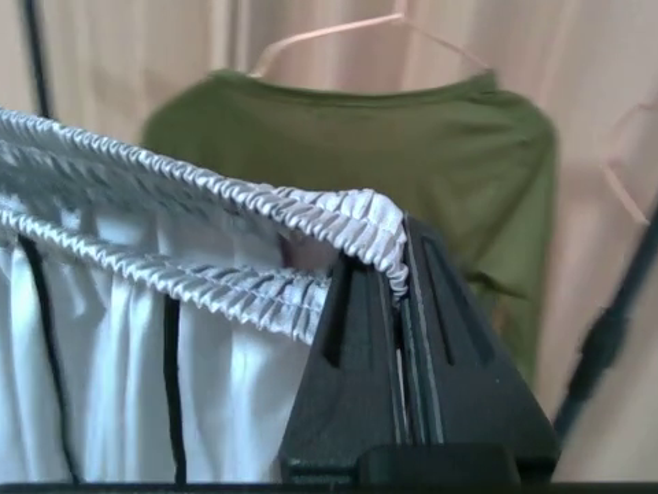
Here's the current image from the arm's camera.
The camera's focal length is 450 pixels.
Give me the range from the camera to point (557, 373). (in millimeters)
686 millimeters

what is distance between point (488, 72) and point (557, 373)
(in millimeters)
478 millimeters

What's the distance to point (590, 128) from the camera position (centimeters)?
52.3 centimeters

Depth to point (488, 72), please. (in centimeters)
53.6 centimeters

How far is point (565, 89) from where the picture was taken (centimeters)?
51.8 centimeters

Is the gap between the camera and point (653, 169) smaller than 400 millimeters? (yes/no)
no

